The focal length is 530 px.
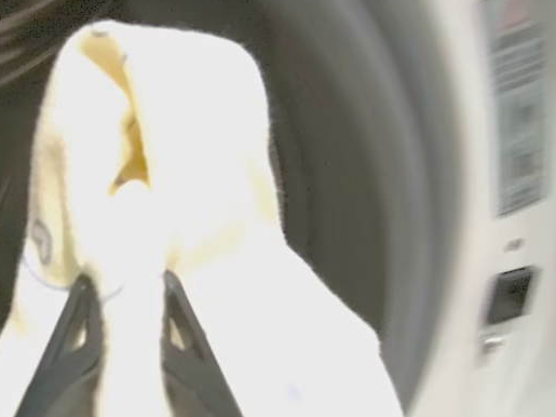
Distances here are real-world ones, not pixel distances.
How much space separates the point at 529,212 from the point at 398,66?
0.084 meters

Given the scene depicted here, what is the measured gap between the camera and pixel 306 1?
13.8cm

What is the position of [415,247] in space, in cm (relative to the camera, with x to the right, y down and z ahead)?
(4.3, 1.3, 19.2)

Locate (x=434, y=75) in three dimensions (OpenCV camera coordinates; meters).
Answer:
(0.044, -0.039, 0.172)

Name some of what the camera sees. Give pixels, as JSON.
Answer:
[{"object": "held garment", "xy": [177, 110]}]

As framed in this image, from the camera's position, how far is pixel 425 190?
0.187 metres

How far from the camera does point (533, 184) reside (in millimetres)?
211

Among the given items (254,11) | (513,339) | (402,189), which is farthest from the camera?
(513,339)

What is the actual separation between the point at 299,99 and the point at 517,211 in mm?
100

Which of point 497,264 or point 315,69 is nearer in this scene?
point 315,69

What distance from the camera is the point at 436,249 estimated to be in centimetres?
20.0

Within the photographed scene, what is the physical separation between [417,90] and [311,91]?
37 mm

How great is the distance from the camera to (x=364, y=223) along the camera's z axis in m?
0.179

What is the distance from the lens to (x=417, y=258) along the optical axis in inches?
7.68

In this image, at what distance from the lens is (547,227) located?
0.223 m

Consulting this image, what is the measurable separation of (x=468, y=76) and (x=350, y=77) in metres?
0.045

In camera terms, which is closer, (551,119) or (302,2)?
(302,2)

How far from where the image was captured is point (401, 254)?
18.8 centimetres
